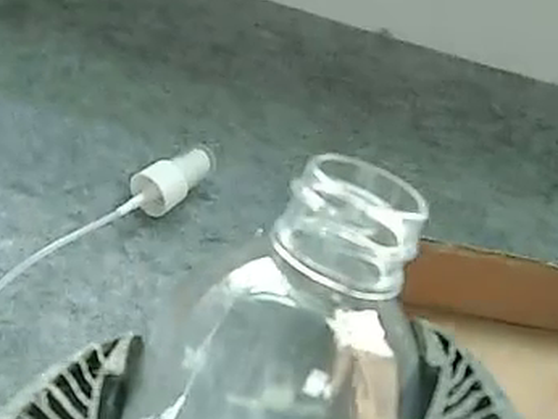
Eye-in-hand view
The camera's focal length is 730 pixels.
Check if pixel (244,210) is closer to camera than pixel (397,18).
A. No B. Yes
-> B
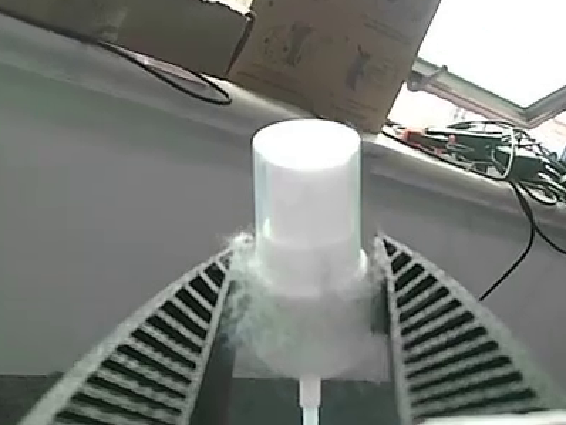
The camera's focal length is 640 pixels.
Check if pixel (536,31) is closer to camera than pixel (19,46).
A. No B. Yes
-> A
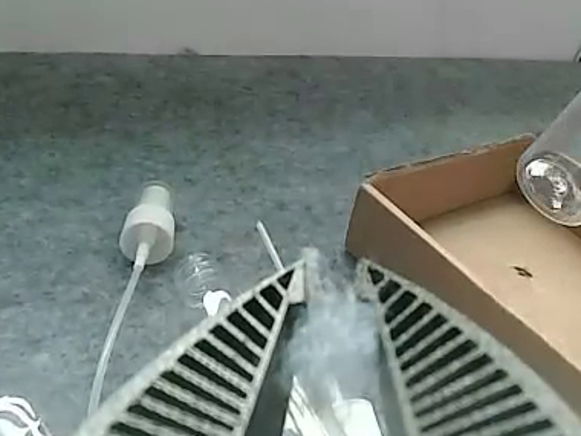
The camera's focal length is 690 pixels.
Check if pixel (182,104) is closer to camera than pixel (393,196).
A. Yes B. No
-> B
